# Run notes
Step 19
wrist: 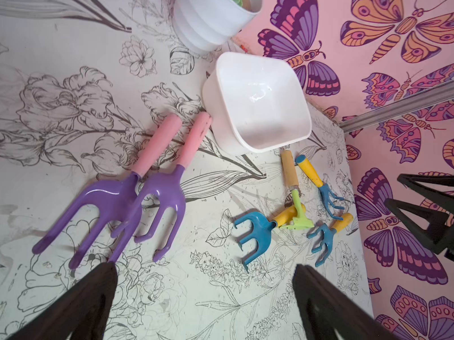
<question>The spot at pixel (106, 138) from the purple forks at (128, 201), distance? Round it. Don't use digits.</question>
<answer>Eight centimetres</answer>
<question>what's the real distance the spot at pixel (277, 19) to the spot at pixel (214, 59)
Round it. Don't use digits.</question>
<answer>Seventeen centimetres</answer>
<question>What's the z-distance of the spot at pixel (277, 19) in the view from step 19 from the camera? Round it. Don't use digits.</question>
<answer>Forty-two centimetres</answer>
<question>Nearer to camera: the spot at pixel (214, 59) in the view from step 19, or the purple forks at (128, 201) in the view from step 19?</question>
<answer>The purple forks at (128, 201) in the view from step 19</answer>
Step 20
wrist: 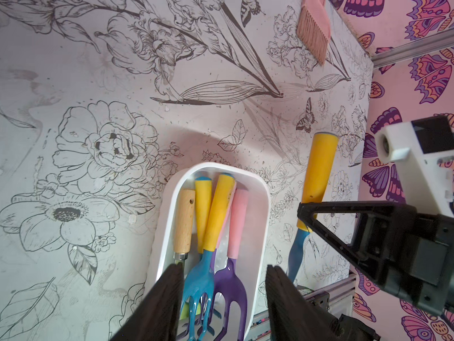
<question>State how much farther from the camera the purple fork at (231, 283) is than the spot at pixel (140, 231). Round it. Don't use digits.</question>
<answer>Four centimetres</answer>
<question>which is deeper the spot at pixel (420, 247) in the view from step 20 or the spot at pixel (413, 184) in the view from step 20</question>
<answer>The spot at pixel (413, 184) in the view from step 20</answer>
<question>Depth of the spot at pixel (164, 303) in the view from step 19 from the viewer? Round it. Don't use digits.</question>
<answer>Twenty-three centimetres</answer>
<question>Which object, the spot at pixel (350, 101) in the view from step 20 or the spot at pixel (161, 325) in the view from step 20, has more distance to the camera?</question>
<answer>The spot at pixel (350, 101) in the view from step 20</answer>
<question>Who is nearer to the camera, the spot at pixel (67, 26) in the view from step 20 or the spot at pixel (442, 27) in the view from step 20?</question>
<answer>The spot at pixel (67, 26) in the view from step 20</answer>
